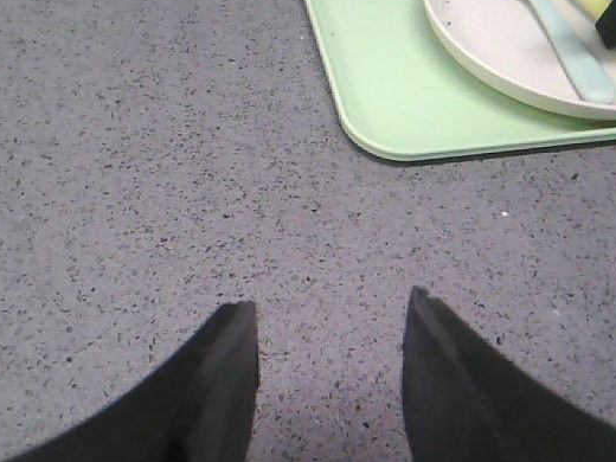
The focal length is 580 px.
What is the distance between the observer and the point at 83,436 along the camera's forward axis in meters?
0.071

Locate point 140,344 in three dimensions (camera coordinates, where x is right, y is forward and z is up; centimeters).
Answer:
(-7.1, 25.3, -4.8)

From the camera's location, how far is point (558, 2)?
1.323ft

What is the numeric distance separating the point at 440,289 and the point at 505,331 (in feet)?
0.112

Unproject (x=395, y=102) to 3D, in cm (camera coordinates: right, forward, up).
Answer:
(5.2, 34.4, 7.7)

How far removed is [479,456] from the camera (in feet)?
0.254

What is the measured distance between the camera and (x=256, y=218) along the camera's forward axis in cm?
29.2

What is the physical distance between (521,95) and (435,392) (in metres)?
0.271

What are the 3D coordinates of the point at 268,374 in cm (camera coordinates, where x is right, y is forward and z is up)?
(-1.6, 24.7, -6.0)

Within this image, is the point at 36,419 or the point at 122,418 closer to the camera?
the point at 122,418

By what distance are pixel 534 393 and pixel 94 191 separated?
261mm

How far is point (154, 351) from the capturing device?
251mm

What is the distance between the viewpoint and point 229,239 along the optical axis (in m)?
0.284

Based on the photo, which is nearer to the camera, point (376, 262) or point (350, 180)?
point (376, 262)

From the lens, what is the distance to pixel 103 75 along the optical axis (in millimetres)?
343

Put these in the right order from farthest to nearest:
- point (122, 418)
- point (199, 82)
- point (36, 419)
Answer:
1. point (199, 82)
2. point (36, 419)
3. point (122, 418)

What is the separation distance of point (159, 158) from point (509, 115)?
204mm

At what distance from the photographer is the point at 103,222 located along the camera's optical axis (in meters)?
0.286

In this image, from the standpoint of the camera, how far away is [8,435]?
23.0 centimetres

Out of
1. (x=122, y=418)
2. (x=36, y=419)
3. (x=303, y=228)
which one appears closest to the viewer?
(x=122, y=418)

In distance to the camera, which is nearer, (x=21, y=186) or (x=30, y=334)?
(x=30, y=334)

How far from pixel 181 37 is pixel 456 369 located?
13.02 inches

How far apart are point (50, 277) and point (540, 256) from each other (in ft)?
0.764
